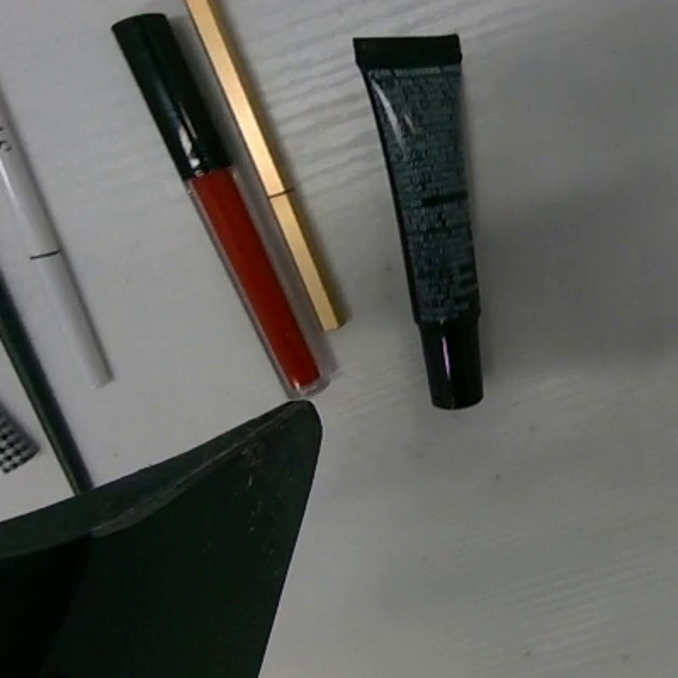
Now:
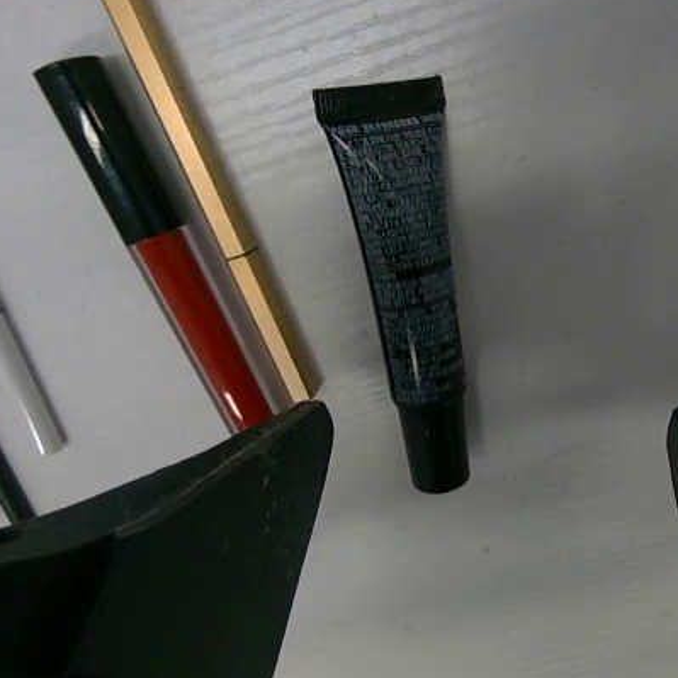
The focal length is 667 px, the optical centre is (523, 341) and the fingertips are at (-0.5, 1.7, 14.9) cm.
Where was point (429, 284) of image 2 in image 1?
[450, 211]
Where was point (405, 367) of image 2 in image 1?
[428, 287]
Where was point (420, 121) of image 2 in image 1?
[442, 70]
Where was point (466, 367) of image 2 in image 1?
[480, 294]
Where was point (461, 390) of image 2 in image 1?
[476, 313]
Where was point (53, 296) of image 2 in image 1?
[109, 235]
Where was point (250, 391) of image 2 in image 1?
[287, 320]
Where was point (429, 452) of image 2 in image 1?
[447, 369]
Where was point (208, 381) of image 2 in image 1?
[250, 307]
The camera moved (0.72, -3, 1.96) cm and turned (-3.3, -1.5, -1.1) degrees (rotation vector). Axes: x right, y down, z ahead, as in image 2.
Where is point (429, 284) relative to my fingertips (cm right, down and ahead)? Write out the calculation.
Same point in image 1: (450, 211)
Lens distortion: small
Without the rotation = (450, 211) rotated by (3.3, 1.5, 1.1) degrees = (470, 170)
Disparity in y = 170 - 284 = -114 px
Pixels from centre = 170 - 341 = -171 px
Depth = (focal length × move down - pixels from centre × move ahead) / disparity = (667 × (-3) - (-171) × 1.96) / (-114) = (-2001 - (-335.16)) / (-114) = -1665.84 / (-114) = 14.6 cm
Right of the camera = (x - centre x) × depth / focal length = (429 - 523) × 14.6 / 667 = -2.1 cm
Down from the camera = (y - centre y) × depth / focal length = (284 - 341) × 14.6 / 667 = -1.2 cm
From the fingertips = (right, down, depth) - fingertips = (-2.1, -1.2, 14.6) - (-0.5, 1.7, 14.9) = (-1.6, -2.9, -0.3) cm
Would the fingertips close on that exact spot? no
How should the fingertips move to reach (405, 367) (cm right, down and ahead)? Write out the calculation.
Same point in image 1: (428, 287)
Lens distortion: small
Without the rotation = (428, 287) rotated by (3.3, 1.5, 1.1) degrees = (447, 247)
Disparity in y = 247 - 367 = -120 px
Pixels from centre = 247 - 341 = -94 px
Depth = (focal length × move down - pixels from centre × move ahead) / disparity = (667 × (-3) - (-94) × 1.96) / (-120) = (-2001 - (-184.24)) / (-120) = -1816.76 / (-120) = 15.1 cm
Right of the camera = (x - centre x) × depth / focal length = (405 - 523) × 15.1 / 667 = -2.7 cm
Down from the camera = (y - centre y) × depth / focal length = (367 - 341) × 15.1 / 667 = 0.6 cm
From the fingertips = (right, down, depth) - fingertips = (-2.7, 0.6, 15.1) - (-0.5, 1.7, 14.9) = (-2.2, -1.1, 0.2) cm
Would the fingertips close on that exact spot? maybe
